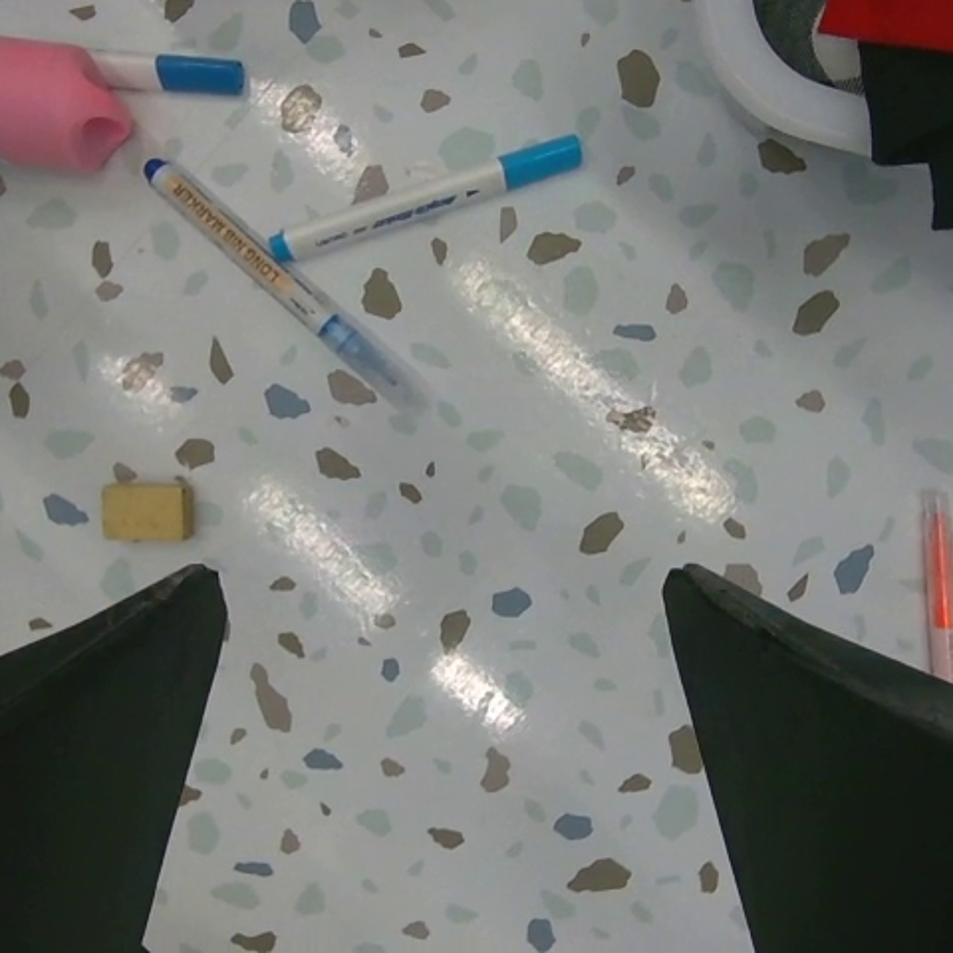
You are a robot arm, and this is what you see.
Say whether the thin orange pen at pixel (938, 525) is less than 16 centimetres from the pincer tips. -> No.
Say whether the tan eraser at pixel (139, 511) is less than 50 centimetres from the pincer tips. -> Yes.
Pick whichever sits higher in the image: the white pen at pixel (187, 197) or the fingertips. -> The white pen at pixel (187, 197).
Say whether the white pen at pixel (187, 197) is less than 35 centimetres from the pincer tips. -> Yes.
